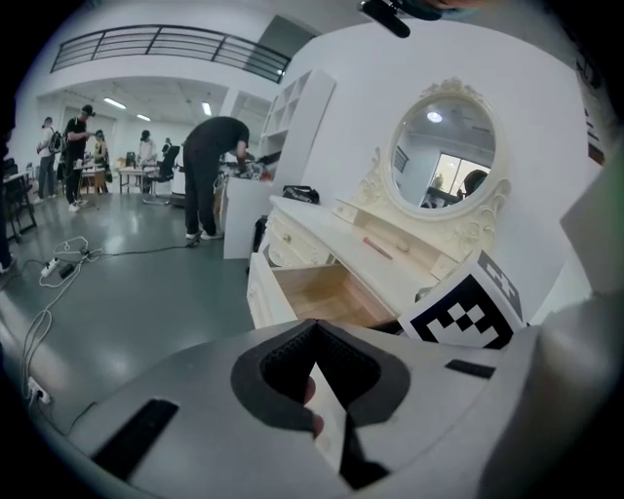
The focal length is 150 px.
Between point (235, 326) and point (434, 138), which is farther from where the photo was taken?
point (235, 326)

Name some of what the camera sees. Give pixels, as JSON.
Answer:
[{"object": "oval mirror", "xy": [444, 157]}]

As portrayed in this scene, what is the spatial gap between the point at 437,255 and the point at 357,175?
61.9cm

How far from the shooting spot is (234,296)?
934mm

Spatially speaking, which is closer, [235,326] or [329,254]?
[329,254]

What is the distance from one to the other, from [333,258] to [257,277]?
22.3 cm

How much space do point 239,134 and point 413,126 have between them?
142.6 cm

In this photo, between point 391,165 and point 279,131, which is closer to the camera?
point 391,165

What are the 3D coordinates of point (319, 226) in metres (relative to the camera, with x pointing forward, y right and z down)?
(0.464, 0.017, -0.065)

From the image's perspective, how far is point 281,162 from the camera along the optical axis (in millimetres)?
1111

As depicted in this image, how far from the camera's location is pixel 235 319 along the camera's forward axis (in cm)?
79.1

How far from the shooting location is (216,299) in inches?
33.89

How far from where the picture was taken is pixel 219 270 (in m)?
1.104

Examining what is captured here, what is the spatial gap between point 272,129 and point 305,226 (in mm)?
1583

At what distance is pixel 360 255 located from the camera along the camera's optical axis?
1.134ft

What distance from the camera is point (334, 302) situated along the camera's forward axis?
35.7 centimetres

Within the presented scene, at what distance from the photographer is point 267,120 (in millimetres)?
1476

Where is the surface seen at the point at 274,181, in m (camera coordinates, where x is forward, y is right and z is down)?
(1.168, -0.335, -0.556)
